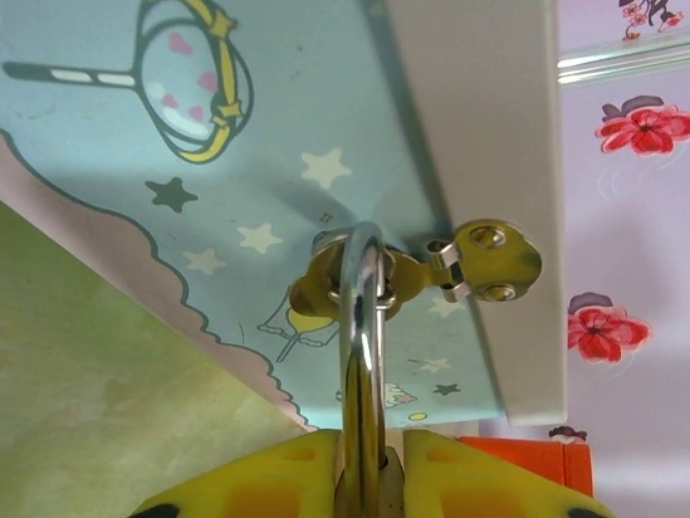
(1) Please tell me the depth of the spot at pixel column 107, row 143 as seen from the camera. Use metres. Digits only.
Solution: 0.062
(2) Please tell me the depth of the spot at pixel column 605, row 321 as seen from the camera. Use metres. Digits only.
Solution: 0.594
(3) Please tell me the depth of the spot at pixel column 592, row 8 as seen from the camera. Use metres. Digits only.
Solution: 0.594
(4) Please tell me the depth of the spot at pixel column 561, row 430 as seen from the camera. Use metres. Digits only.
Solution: 0.579
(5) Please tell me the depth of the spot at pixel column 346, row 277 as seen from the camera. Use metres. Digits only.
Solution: 0.064
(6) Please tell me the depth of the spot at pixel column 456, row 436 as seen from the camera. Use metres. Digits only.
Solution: 0.436
